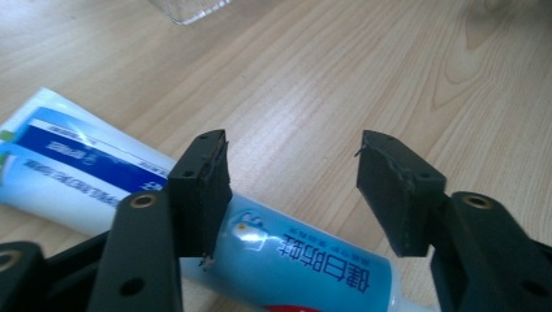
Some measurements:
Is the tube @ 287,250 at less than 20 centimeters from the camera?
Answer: Yes.
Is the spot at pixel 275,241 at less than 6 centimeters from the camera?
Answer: No.
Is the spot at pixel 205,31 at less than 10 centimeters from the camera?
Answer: No.
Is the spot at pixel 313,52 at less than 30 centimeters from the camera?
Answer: Yes.
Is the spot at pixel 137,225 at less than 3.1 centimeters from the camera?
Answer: No.
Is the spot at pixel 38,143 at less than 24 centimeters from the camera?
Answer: Yes.
